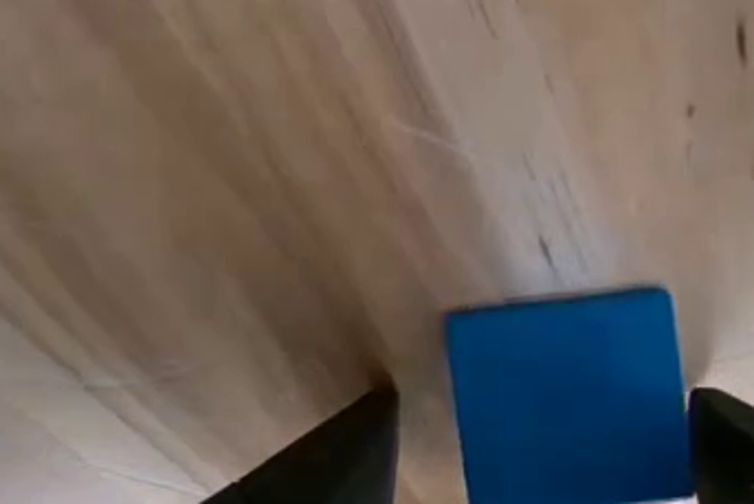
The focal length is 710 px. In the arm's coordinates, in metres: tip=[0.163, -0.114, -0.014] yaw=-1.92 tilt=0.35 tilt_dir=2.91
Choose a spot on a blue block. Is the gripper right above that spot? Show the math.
Blue block: pixel (563, 364)
Spot straight below the gripper: (550, 418)
Error right in the image ≈ 0.001 m
Error up in the image ≈ 0.016 m
Image right, in the arm's axes = (cos(yaw), sin(yaw)) = (cos(-1.92), sin(-1.92)) = (-0.342, -0.940)
Image up, in the arm's axes = (-sin(yaw), cos(yaw)) = (0.940, -0.342)
Move = error right · image right + error up · image up = 0.001 · (-0.342, -0.940) + 0.016 · (0.940, -0.342) = (0.015, -0.006) m
New position = tip + move = (0.163, -0.114) + (0.015, -0.006) = (0.178, -0.120) m
Distance to move = √(0.015² + (-0.006)²) = 0.016 m
Lined up (within 0.02 m)? 0.016 < 0.02, so yes
